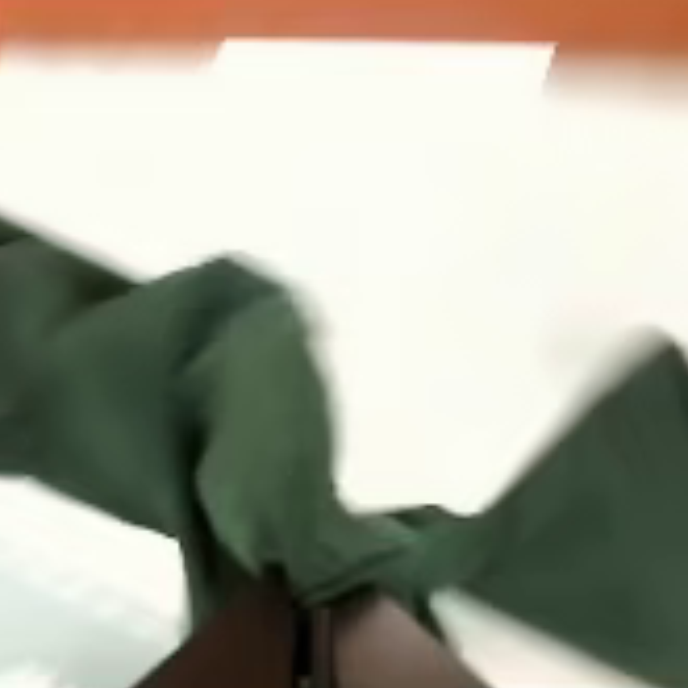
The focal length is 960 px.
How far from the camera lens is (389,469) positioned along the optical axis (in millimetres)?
557

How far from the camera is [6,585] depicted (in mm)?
660

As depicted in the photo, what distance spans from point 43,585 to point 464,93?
1.414 feet

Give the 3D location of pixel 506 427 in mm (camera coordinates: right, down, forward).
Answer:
(90, 47, 535)

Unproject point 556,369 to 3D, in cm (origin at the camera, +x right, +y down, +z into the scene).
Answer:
(11.6, 1.4, 53.0)

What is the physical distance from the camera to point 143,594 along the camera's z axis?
2.000ft

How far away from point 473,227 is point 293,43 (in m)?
0.227

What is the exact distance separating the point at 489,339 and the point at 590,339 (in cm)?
5.6

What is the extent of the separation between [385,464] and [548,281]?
140mm

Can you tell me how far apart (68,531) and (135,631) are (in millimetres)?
95

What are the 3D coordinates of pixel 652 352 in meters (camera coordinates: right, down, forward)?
(0.160, 0.005, 0.506)

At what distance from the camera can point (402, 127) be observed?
2.036ft

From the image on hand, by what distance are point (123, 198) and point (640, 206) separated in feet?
1.259

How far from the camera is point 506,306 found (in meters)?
0.553

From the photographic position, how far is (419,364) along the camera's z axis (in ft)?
1.865

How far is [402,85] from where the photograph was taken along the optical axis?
24.90 inches

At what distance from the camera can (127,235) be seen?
2.335 ft

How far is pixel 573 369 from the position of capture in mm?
526
